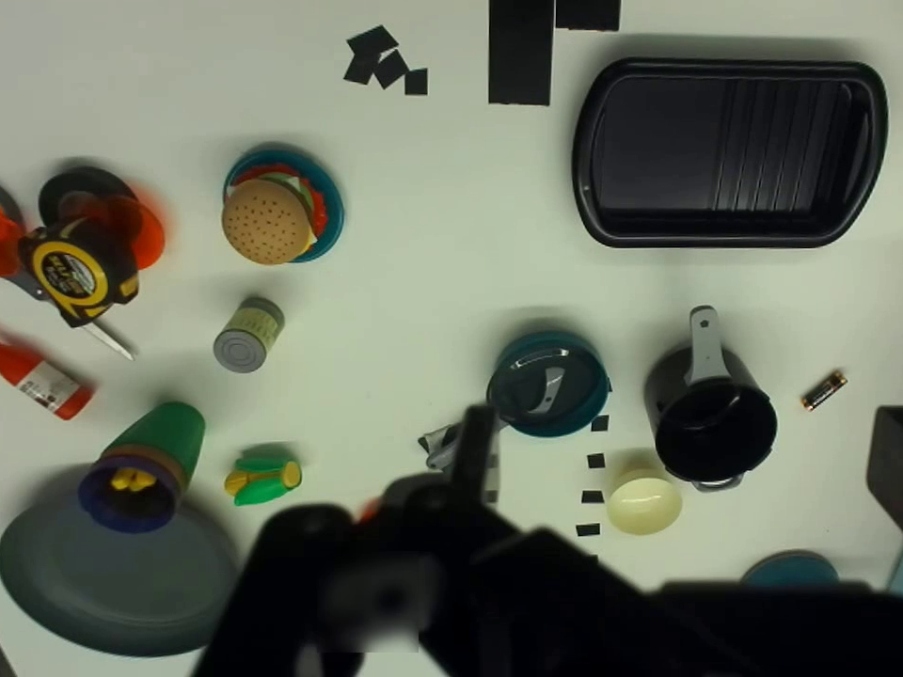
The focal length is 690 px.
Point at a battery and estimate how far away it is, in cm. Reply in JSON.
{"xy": [834, 382], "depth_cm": 70.3}
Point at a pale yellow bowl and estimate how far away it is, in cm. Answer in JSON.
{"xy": [646, 501], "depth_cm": 75.7}
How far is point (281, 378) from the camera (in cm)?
67.5
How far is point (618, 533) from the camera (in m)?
0.810
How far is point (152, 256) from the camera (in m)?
0.594
